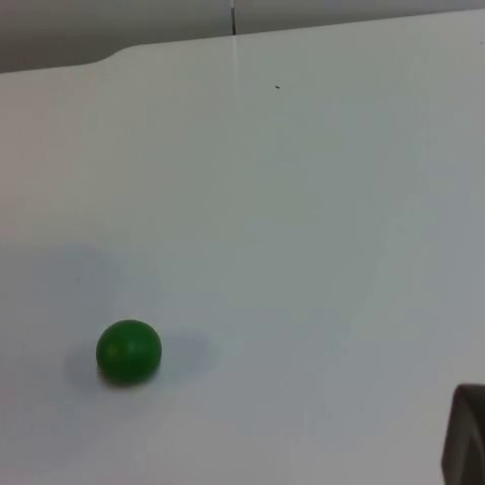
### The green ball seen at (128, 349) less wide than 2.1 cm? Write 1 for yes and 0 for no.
0

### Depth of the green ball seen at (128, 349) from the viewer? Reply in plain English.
I'd say 42.0 cm.

